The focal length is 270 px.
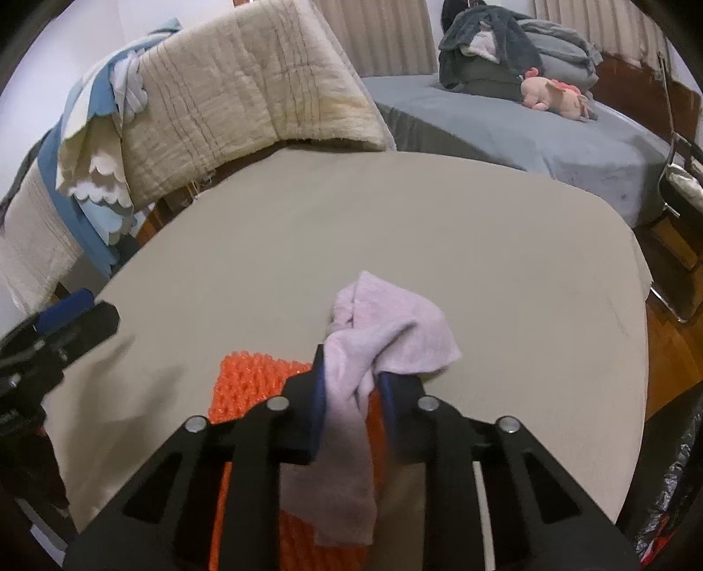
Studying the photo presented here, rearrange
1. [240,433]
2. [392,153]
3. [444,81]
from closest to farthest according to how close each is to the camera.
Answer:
[240,433] < [392,153] < [444,81]

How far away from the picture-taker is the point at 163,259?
0.274 m

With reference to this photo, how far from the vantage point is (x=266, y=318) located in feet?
0.601

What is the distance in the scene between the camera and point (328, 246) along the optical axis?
222 mm

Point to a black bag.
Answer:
[677, 483]

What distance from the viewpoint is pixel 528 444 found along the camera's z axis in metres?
0.055

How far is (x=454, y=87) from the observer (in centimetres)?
100.0

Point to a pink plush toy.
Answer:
(554, 97)

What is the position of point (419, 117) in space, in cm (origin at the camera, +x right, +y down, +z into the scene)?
(20.8, -52.7, 69.6)

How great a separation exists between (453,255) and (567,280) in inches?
3.71

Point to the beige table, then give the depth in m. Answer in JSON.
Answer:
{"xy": [440, 211], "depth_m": 0.227}

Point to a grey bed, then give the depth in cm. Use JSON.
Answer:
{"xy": [527, 128], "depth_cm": 48.3}

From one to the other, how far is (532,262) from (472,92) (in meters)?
1.304

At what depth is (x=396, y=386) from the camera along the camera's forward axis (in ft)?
0.298

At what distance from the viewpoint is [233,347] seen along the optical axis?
17.1 centimetres

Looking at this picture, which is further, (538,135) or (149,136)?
(538,135)

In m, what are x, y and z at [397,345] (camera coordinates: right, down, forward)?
(0.019, 0.024, 0.109)

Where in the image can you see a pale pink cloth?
[391, 325]

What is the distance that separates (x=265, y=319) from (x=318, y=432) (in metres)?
0.121

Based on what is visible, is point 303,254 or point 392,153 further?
point 392,153

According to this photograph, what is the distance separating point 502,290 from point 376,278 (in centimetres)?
8.8

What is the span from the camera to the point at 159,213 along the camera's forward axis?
62.44 inches
